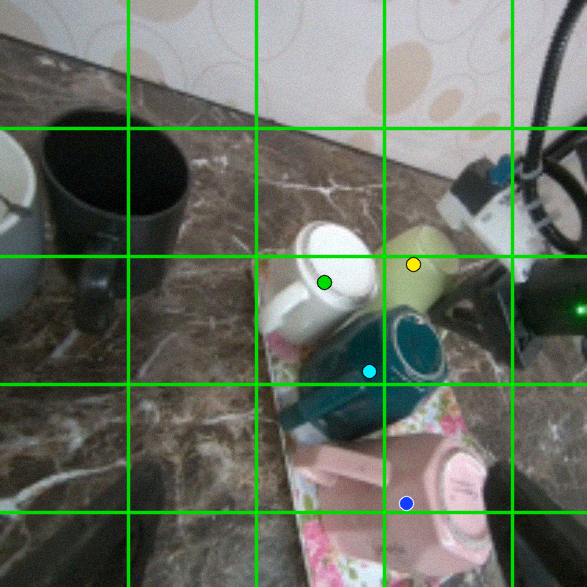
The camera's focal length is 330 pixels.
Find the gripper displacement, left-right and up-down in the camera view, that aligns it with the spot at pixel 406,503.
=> Shift 5.0 centimeters to the right and 10.0 centimeters down.
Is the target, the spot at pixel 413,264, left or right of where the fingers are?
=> Right for the spot at pixel 413,264.
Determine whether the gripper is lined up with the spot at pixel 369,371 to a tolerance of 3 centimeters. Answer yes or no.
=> no
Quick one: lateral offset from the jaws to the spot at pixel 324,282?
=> 0.4 centimeters to the right to line up with the spot at pixel 324,282.
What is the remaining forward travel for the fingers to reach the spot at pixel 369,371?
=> 11.5 centimeters from the fingertips.
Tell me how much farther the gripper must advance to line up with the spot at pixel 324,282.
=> 17.0 centimeters from the fingertips.
